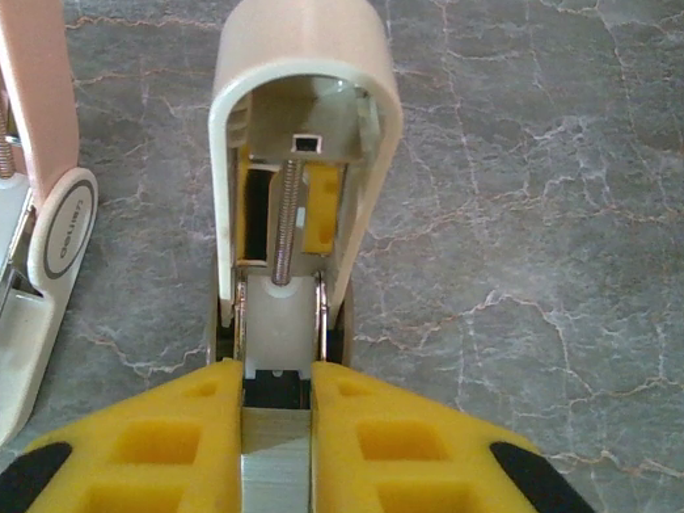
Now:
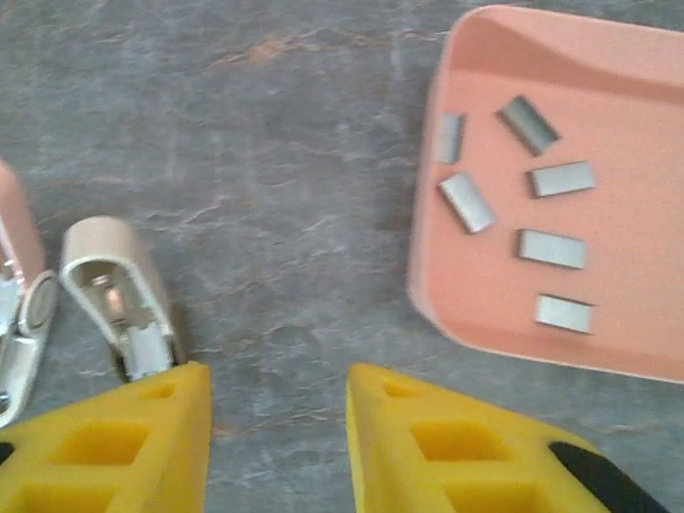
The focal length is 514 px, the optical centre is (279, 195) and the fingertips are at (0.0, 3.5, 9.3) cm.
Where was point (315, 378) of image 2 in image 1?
[549, 397]
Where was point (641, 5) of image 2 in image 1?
out of view
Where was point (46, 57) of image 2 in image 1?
out of view
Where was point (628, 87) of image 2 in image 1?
out of view
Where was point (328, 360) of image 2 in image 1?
[573, 367]
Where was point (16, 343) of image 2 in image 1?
[16, 302]
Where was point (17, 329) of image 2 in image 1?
[20, 277]
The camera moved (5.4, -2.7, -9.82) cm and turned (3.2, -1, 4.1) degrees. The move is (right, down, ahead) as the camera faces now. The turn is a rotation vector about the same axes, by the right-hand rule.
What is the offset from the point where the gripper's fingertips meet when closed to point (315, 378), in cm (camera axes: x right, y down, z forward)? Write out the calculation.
In image 1: (549, 397)
Lens distortion: small
With the camera's turn undone = (549, 397) rotated by (-3.2, 1, -4.1) degrees = (582, 412)
Shift in x = 582 - 315 = 267 px
Pixels from centre = 582 - 279 = 303 px
Depth = (focal length × move right - pixels from centre × move ahead) / shift = (514 × 5.4 - 303 × (-9.82)) / 267 = (2775.6 - (-2975.46)) / 267 = 5751.06 / 267 = 21.5 cm
Right of the camera = (x - centre x) × depth / focal length = (315 - 279) × 21.5 / 514 = 1.5 cm
Down from the camera = (y - centre y) × depth / focal length = (378 - 195) × 21.5 / 514 = 7.7 cm
From the fingertips = (right, down, depth) - fingertips = (1.5, 7.7, 21.5) - (0.0, 3.5, 9.3) = (1.5, 4.2, 12.2) cm
Between the fingers? no
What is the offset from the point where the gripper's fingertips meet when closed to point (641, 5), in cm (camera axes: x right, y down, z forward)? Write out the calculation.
In image 1: out of view, so can't triangulate
Depth ≈ 24.9 cm
Right of the camera ≈ 17.8 cm
Down from the camera ≈ -9.3 cm
From the fingertips = (right, down, depth) - fingertips = (17.8, -9.3, 24.9) - (0.0, 3.5, 9.3) = (17.8, -12.8, 15.6) cm
Between the fingers? no
